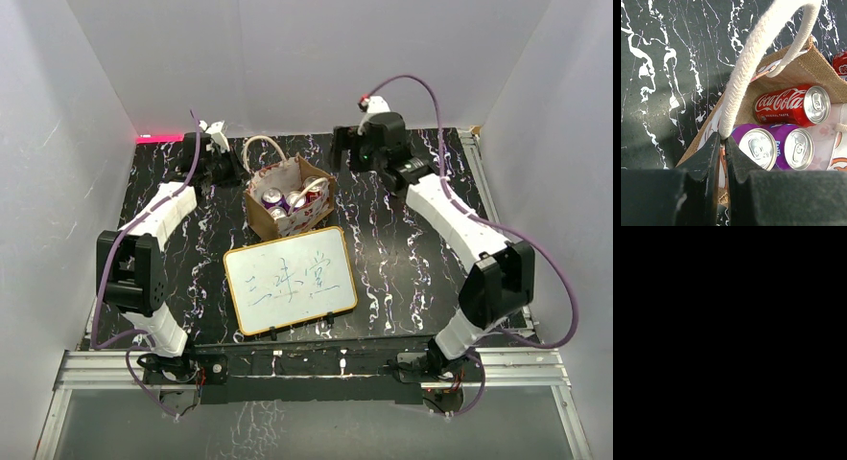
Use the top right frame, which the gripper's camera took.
Seen from the camera, the red Coca-Cola can @ <791, 104> lies at a depth of 258 millimetres.
The distance between the lens and the spot at <774, 26> is 78 millimetres.
In the real scene, the red Coca-Cola can @ <791, 104> and the spot at <767, 113> are separated by 55 millimetres, point to point.
The spot at <812, 133> is at a depth of 292 millimetres.
Measured from the camera, the farther of the spot at <814, 136> and the spot at <812, 155> is the spot at <814, 136>.
Measured from the camera, the spot at <805, 89> is 255 millimetres away.
The range from the camera to the spot at <768, 140> is 218 millimetres.
